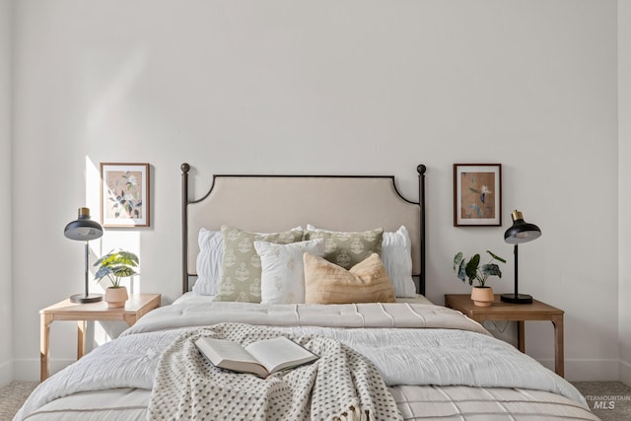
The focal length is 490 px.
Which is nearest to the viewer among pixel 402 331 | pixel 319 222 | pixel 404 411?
pixel 404 411

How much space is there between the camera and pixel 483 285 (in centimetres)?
316

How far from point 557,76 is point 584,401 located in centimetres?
251

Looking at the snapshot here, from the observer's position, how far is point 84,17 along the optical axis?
328 cm

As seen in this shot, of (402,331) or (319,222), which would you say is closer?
(402,331)

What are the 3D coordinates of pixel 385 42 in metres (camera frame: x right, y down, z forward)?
(0.47, -1.14, 3.31)

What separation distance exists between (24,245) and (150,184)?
0.94 metres

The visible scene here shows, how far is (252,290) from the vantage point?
2.69 m

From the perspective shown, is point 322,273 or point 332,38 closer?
point 322,273

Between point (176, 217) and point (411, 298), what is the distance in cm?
163

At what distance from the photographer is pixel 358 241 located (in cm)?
285

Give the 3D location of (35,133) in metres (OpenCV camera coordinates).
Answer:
(-1.88, -0.52, 3.27)

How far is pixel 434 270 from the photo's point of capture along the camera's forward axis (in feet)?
10.9

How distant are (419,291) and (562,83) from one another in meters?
1.73

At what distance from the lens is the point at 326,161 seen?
3.29 m

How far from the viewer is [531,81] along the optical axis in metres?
3.33

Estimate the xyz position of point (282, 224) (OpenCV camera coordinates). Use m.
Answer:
(-0.22, 0.09, 3.22)

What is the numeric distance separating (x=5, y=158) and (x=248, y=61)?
1724 millimetres

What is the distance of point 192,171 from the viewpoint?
3.28 metres

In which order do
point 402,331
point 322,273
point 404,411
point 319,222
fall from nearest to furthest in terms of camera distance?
point 404,411
point 402,331
point 322,273
point 319,222

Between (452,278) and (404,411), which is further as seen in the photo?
(452,278)

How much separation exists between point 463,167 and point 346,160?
2.60ft

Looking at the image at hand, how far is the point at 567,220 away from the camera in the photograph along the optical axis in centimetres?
333
